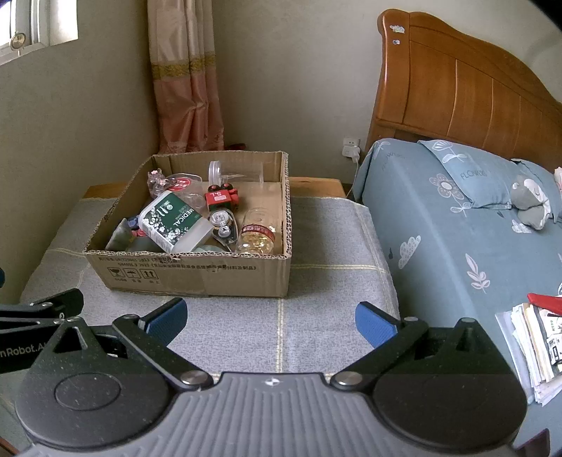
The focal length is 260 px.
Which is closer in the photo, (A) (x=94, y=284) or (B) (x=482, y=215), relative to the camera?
(A) (x=94, y=284)

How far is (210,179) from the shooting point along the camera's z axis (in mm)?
412

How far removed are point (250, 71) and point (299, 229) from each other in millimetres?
953

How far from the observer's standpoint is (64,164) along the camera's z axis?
0.443 meters

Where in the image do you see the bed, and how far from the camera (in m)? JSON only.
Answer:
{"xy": [456, 246], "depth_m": 0.550}

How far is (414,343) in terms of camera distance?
0.231 ft

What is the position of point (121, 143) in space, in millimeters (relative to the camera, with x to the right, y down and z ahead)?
(-466, -306, 687)

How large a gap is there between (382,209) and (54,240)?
983 millimetres

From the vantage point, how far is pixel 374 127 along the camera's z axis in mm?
992

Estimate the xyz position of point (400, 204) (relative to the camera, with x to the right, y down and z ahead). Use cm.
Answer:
(42.2, -11.9, 77.5)

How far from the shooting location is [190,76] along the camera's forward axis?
735mm

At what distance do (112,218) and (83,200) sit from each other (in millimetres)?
222

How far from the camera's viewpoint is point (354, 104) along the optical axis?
1082 millimetres

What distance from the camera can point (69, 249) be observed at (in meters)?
0.355

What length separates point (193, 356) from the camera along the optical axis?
26.3 cm

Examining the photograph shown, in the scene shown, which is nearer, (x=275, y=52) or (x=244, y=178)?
(x=244, y=178)

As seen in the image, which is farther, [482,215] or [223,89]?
[223,89]

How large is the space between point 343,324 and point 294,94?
1.093 m
